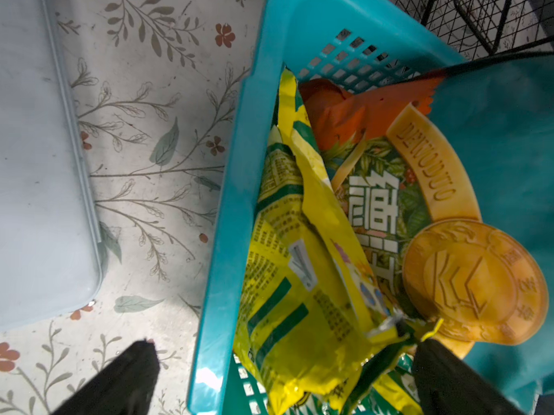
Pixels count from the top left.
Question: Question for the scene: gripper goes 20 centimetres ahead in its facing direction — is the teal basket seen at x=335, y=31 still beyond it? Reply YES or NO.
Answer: NO

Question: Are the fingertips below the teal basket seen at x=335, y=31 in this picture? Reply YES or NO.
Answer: YES

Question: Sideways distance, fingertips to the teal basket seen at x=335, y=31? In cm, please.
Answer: right: 3.1 centimetres

